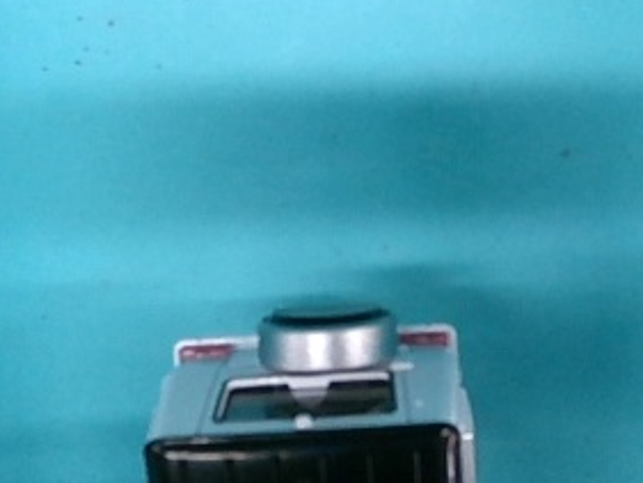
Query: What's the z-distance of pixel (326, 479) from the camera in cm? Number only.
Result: 12.1
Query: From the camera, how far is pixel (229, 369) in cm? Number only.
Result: 14.0
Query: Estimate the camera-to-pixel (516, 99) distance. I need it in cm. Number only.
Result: 19.0
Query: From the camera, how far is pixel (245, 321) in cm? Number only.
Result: 20.5
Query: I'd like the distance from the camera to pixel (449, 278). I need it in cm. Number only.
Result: 20.0
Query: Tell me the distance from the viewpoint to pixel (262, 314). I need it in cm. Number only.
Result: 20.4
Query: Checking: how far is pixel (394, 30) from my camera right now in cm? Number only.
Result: 18.7
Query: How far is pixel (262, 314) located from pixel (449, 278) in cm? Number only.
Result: 4.4
